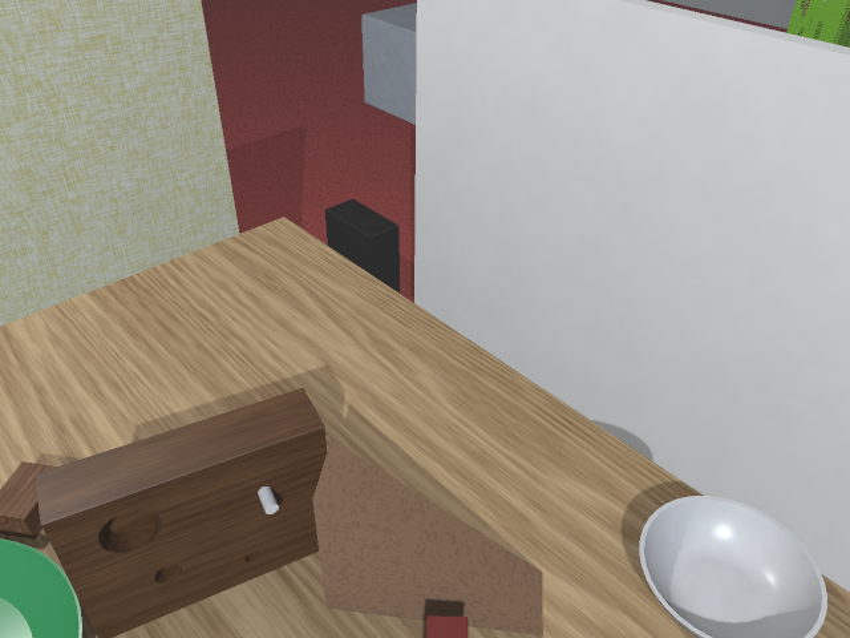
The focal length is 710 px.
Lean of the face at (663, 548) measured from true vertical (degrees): 44
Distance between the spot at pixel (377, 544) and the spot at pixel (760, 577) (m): 0.254
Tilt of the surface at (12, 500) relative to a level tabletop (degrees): 0
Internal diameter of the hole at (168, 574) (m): 0.016
